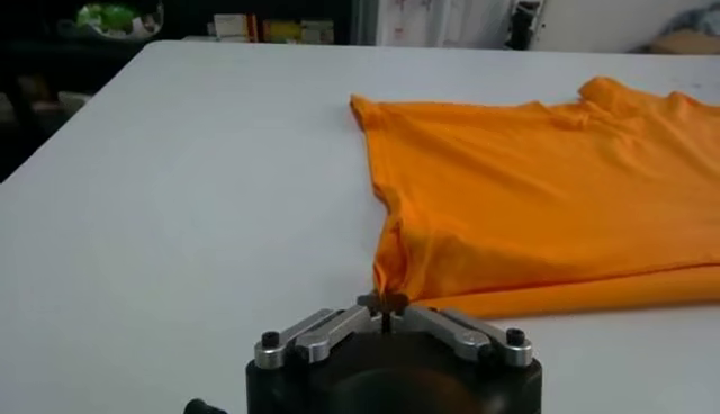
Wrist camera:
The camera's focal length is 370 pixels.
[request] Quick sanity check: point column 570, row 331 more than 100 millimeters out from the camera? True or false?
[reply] true
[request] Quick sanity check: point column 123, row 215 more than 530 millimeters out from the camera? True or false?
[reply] false
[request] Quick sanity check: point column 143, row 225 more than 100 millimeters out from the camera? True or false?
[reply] true
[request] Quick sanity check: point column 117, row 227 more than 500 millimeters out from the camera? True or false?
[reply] false
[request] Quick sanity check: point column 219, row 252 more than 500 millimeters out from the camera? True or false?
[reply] false
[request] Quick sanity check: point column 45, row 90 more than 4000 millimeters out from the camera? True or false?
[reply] false
